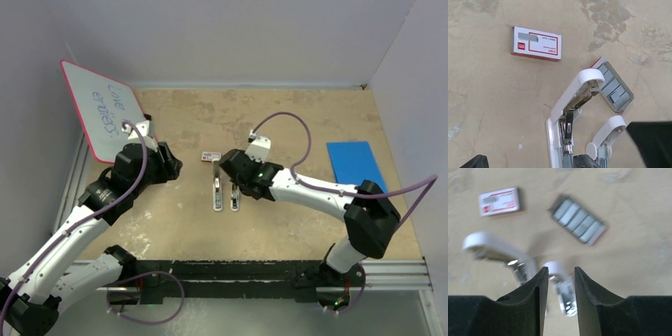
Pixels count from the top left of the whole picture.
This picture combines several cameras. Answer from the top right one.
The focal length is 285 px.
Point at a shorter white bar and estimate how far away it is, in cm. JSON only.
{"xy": [605, 138], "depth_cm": 37.0}
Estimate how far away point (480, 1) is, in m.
0.38
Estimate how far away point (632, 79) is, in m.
0.46
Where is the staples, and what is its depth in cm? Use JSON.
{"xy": [614, 87], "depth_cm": 43.7}
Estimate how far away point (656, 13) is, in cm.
50.7
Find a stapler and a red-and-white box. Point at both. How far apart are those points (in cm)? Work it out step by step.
Stapler: pixel (563, 151), depth ≈ 36.4 cm
Red-and-white box: pixel (537, 43), depth ≈ 38.3 cm
Difference in the image plane ≈ 14.7 cm
Depth difference = 38.3 - 36.4 = 1.9 cm
Total distance = sqrt(difference in the image plane^2 + depth difference^2) = sqrt(14.7^2 + 1.9^2) = 14.8 cm
